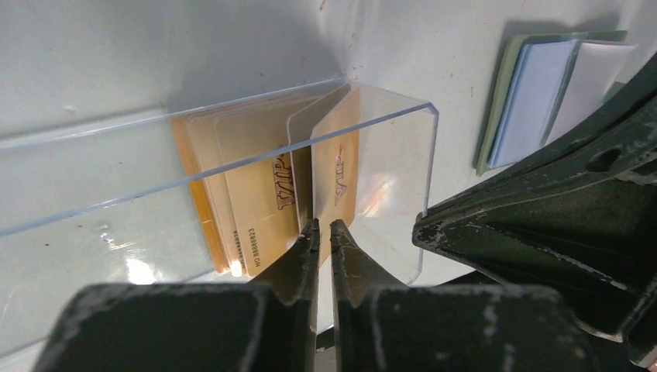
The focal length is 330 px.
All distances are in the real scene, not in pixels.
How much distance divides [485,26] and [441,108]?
5.6 centimetres

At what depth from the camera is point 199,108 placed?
142 millimetres

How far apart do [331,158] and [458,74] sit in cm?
11.3

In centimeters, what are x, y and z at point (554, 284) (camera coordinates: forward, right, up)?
(13.0, 8.8, -3.9)

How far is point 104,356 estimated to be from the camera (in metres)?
0.030

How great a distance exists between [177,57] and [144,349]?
0.416 feet

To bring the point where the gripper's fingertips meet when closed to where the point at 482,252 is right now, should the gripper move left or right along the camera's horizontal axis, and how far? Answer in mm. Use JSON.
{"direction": "right", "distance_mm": 66}

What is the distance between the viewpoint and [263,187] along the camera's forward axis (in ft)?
0.515

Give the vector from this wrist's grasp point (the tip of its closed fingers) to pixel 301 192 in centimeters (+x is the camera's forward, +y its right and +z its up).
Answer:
(1.4, -1.3, 1.6)

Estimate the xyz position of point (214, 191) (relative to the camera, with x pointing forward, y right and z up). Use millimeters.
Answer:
(152, -53, -2)

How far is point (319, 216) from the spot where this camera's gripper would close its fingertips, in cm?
2.0

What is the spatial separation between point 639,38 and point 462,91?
237 millimetres

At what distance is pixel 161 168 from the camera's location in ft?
0.471

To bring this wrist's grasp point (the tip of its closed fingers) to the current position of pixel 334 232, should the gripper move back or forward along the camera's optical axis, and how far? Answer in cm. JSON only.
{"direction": "back", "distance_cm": 2.1}

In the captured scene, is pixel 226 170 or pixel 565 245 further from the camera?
pixel 226 170

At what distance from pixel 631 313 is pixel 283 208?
0.139 m

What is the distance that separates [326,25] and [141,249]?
0.445 ft

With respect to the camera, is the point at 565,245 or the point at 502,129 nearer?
the point at 565,245

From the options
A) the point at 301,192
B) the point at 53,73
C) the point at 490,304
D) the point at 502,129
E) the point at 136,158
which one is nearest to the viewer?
the point at 490,304

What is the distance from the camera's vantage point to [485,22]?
206mm

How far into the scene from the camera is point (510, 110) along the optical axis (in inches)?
9.56

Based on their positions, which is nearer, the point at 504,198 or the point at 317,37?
the point at 504,198

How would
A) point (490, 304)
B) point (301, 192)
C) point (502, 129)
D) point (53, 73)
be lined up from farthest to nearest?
1. point (502, 129)
2. point (301, 192)
3. point (53, 73)
4. point (490, 304)

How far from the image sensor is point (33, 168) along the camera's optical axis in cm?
12.1

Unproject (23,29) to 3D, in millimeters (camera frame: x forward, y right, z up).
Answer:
(105, -97, 50)

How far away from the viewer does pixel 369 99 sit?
18.2 centimetres

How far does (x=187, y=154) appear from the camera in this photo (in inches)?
5.72
